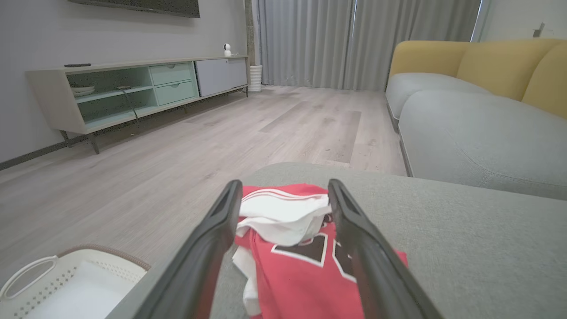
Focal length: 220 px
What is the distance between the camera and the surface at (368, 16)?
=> The distance from the camera to the surface at (368, 16) comes out to 2.92m.
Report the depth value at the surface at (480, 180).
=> Relative to the camera, the surface at (480, 180) sits at a depth of 0.48m.
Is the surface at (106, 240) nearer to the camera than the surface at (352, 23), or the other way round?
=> The nearer to the camera, of the surface at (352, 23) and the surface at (106, 240), is the surface at (106, 240).
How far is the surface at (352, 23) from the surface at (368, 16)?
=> Measured point to point, the surface at (352, 23) and the surface at (368, 16) are 0.22m apart.
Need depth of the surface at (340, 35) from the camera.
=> In camera coordinates, the surface at (340, 35) has a depth of 3.13m.
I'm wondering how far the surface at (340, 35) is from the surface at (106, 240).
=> The vector from the surface at (106, 240) to the surface at (340, 35) has a length of 3.57m.
